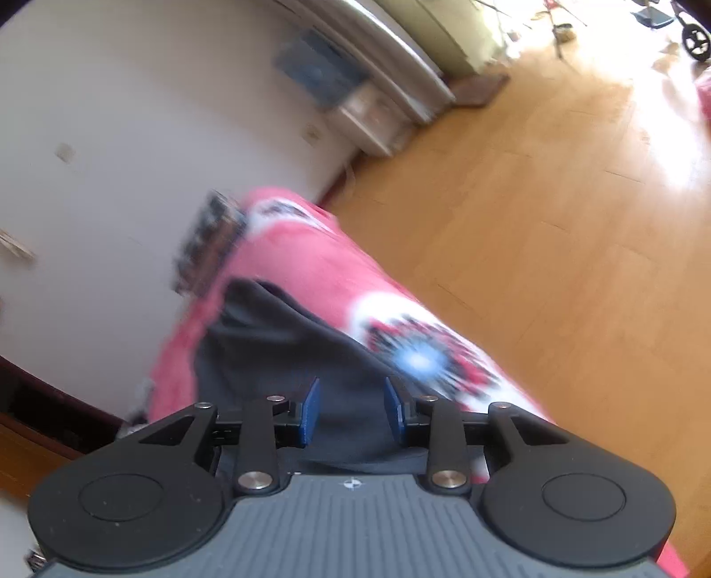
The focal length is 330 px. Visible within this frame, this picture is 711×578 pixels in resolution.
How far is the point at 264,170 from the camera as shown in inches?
59.72

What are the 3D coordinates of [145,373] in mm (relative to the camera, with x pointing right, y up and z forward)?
(-1283, -423, 1748)

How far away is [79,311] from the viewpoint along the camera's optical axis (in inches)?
55.69

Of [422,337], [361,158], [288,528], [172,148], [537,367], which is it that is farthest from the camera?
[361,158]

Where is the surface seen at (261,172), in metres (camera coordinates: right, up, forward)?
(-0.451, 0.658, 1.518)

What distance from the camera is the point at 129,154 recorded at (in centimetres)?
120.1

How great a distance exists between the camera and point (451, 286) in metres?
0.881

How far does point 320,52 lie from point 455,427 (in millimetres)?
1555

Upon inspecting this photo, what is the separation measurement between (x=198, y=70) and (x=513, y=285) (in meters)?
1.569

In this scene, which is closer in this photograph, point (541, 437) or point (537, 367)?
point (541, 437)

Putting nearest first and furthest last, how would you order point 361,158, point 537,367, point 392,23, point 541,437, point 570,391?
point 541,437, point 570,391, point 537,367, point 392,23, point 361,158

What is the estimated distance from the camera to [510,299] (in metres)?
0.729

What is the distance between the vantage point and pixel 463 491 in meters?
0.054

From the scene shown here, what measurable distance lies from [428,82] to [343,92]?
0.382m

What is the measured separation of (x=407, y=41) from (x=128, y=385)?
8.107ft

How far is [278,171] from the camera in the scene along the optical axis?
1545mm

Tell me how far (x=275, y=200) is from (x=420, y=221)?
517mm

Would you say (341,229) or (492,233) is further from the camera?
(341,229)

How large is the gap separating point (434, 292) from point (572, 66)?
1115 millimetres

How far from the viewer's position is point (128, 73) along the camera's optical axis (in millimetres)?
992

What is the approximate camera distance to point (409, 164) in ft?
4.338

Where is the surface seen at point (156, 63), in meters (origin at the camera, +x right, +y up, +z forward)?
(-0.911, 1.122, 1.030)

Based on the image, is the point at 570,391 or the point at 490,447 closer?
the point at 490,447
